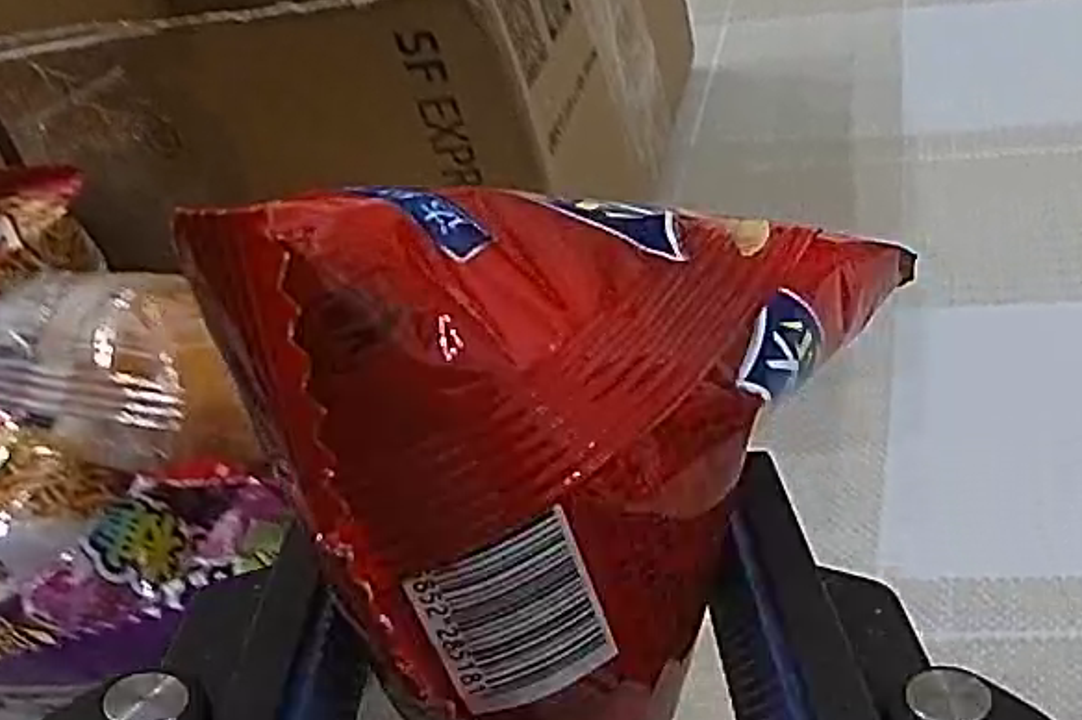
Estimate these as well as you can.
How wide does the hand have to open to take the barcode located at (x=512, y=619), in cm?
1.3 centimeters
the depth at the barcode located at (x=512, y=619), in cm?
8.8 centimeters
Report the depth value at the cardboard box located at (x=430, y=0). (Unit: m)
0.233 meters
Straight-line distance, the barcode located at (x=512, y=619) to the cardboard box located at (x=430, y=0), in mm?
165 millimeters
